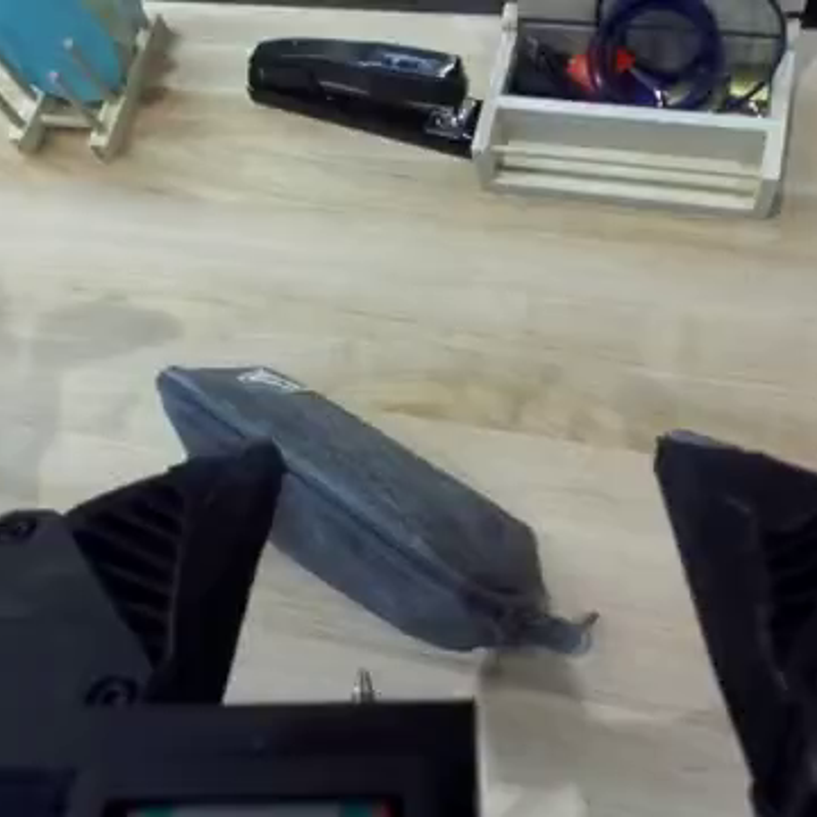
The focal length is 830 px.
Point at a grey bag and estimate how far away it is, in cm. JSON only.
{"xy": [386, 525], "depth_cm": 37.8}
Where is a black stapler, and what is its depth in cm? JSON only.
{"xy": [386, 89], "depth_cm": 54.0}
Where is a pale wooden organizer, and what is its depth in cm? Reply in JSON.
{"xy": [688, 159], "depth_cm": 51.8}
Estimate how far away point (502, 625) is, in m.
0.40
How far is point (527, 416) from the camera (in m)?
0.48
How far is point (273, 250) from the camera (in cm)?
55.8
